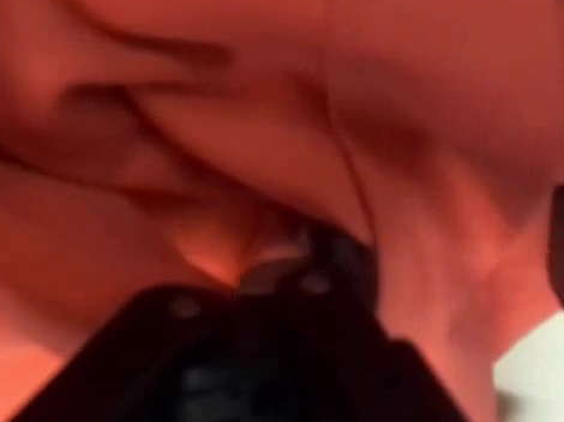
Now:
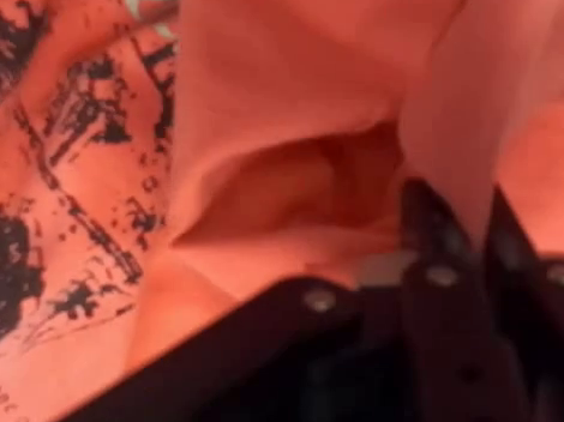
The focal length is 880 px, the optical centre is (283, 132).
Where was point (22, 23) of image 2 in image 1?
out of view
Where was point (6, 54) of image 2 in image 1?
out of view
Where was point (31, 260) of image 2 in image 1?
out of view
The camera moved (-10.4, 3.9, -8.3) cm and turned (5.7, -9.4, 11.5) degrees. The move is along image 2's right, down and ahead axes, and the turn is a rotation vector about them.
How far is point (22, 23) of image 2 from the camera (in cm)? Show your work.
Match in image 1: out of view, so can't triangulate
Depth ≈ 21.9 cm
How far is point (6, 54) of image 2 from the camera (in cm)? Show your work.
Match in image 1: out of view, so can't triangulate
Depth ≈ 21.8 cm
